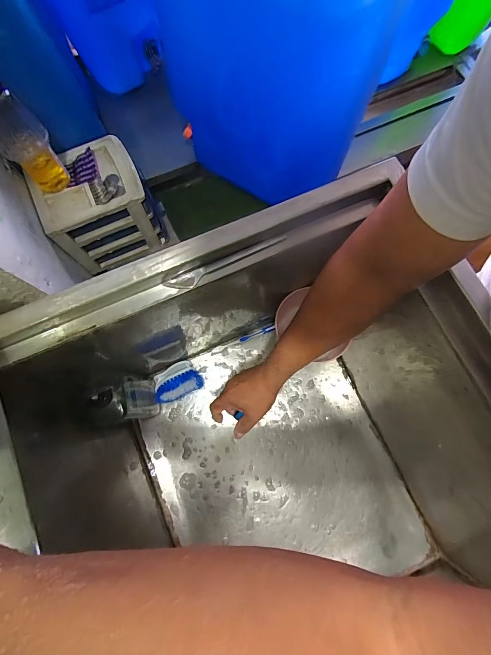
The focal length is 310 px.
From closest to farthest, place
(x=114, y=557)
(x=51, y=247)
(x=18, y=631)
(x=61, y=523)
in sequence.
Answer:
1. (x=18, y=631)
2. (x=114, y=557)
3. (x=51, y=247)
4. (x=61, y=523)

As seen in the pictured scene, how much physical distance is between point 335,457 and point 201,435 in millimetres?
321

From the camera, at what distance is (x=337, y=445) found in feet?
2.38

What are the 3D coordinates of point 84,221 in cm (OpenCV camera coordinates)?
(-25.8, -17.0, 48.9)

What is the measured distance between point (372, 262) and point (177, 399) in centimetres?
56.5

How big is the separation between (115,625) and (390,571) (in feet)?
2.44

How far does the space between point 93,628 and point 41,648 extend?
0.02 metres

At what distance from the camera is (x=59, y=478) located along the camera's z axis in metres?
0.70

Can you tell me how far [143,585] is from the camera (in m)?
0.17

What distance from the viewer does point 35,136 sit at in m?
0.43

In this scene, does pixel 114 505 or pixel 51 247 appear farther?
pixel 114 505

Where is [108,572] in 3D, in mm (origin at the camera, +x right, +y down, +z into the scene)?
(-79, 140, 175)

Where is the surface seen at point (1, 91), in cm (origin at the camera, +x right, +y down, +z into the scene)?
(-30.6, -29.7, 38.4)

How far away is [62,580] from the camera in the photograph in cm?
16.8

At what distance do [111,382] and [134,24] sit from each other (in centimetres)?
72.7

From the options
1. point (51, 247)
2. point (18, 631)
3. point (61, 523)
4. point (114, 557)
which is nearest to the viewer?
point (18, 631)

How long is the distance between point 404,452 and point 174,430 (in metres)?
0.54

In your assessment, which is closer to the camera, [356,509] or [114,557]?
[114,557]

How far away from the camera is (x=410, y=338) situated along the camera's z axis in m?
0.45

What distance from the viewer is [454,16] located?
2.290 feet

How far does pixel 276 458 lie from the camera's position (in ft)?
2.35

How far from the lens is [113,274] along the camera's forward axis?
14.25 inches
